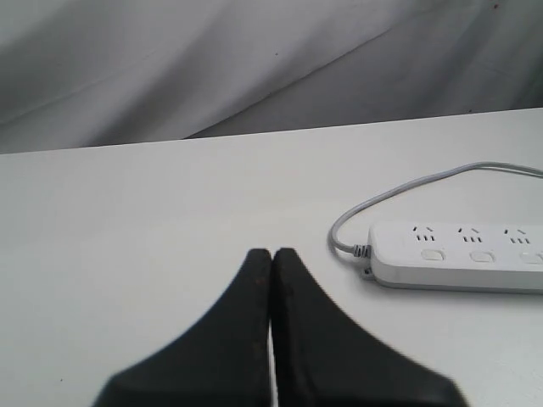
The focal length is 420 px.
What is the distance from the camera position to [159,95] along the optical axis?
910 mm

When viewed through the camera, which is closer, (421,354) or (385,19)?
(421,354)

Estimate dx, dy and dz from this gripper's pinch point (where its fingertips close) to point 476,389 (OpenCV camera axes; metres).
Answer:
(0.148, 0.117, 0.186)

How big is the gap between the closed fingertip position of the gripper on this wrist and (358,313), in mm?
276

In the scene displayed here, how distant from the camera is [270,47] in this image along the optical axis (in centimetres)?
90.7

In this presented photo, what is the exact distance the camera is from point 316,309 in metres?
0.082

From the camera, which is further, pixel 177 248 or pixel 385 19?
pixel 385 19

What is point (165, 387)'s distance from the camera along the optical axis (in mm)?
53

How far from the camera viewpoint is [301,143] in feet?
2.229

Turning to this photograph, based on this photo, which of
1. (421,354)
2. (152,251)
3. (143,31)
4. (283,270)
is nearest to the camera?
(283,270)

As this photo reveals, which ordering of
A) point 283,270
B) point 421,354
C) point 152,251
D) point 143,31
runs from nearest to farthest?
point 283,270 < point 421,354 < point 152,251 < point 143,31

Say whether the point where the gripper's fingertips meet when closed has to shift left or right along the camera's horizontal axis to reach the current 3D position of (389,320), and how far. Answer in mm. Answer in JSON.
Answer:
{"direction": "right", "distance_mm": 102}

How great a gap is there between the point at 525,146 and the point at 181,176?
1.686ft

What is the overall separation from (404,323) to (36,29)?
80.0 centimetres

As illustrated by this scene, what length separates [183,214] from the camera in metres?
0.521

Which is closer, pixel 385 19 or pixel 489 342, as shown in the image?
pixel 489 342

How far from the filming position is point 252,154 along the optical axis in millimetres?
656

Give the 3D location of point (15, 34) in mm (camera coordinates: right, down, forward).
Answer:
(-468, -277, 776)

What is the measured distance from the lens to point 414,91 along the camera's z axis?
1.050 m

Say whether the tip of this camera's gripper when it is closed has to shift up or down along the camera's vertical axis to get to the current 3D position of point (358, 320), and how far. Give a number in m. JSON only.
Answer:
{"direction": "down", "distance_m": 0.086}

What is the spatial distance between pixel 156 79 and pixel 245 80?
19.2 centimetres

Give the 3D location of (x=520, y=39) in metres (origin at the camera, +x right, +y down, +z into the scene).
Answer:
(0.606, -0.352, 1.020)

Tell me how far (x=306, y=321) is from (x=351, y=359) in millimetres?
15

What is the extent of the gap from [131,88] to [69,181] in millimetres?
341

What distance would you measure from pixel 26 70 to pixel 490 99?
1.084 metres

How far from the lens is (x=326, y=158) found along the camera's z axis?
632 millimetres

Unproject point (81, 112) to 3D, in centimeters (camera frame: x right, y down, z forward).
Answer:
(-39.8, -15.3, 88.6)
